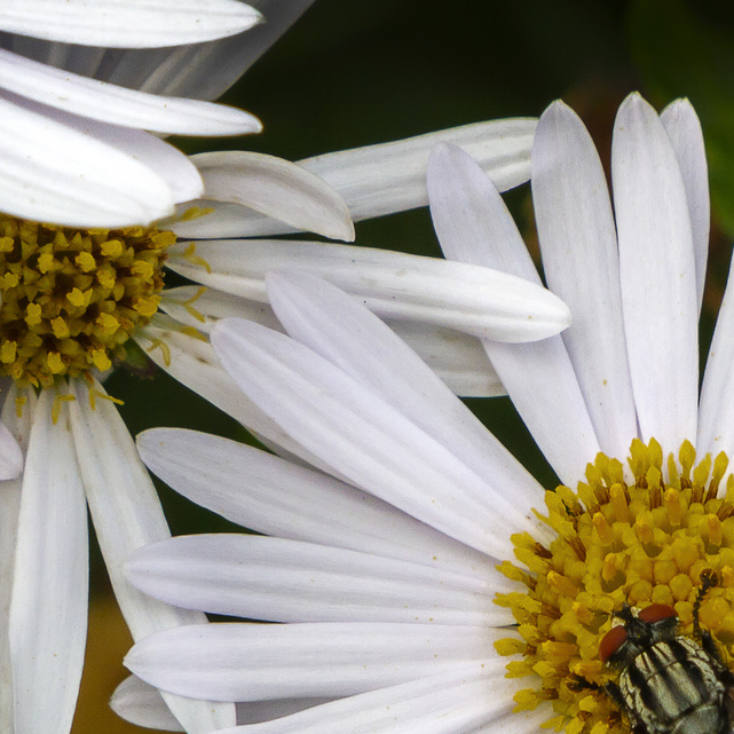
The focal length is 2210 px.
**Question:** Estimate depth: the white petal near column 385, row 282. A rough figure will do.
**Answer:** about 72 millimetres

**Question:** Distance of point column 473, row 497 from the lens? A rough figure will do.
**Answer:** about 74 millimetres

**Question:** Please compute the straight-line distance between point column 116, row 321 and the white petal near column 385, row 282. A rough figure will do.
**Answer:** about 9 millimetres

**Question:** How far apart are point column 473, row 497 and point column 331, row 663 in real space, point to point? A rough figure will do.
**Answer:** about 7 millimetres

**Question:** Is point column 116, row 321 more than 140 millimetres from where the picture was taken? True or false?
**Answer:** false

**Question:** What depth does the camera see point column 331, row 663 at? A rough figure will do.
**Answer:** about 71 millimetres

